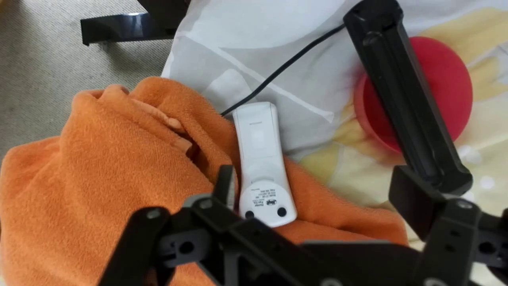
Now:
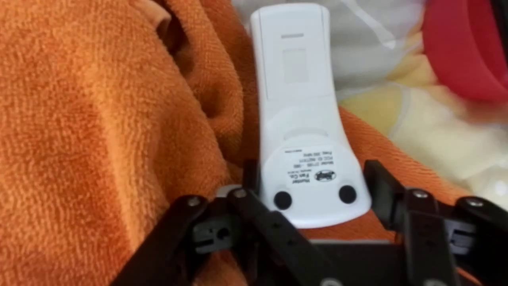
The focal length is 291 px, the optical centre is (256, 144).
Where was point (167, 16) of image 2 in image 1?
[190, 145]
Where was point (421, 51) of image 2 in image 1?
[355, 117]
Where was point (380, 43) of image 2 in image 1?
[323, 118]
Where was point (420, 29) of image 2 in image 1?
[352, 103]
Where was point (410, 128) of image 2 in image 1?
[343, 174]
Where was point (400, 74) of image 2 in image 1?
[339, 137]
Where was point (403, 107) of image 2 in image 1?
[339, 161]
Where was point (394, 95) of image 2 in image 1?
[334, 153]
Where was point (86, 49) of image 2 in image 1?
[157, 177]
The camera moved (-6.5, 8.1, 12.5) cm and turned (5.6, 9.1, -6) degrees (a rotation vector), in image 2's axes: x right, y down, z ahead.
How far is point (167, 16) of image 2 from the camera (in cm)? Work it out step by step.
In image 1: (190, 145)
Lens distortion: small
Without the rotation = (190, 145) rotated by (-5.6, -9.1, 6) degrees = (138, 165)
Shift in y = 165 − 16 = 149 px
Pixels from centre = 165 − 144 = 21 px
Depth = (focal length × move down − pixels from centre × move ahead) / shift = (291 × 8.1 − 21 × 12.5) / 149 = (2357.1 − 262.5) / 149 = 2094.6 / 149 = 14.1 cm
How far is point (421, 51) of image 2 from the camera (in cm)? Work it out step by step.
In image 1: (355, 117)
Lens distortion: small
Without the rotation = (355, 117) rotated by (-5.6, -9.1, 6) degrees = (306, 154)
Shift in x = 306 − 421 = -115 px
Pixels from centre = 306 − 256 = 50 px
Depth = (focal length × move right − pixels from centre × move ahead) / shift = (291 × (-6.5) − 50 × 12.5) / (-115) = (-1891.5 − 625) / (-115) = -2516.5 / (-115) = 21.9 cm
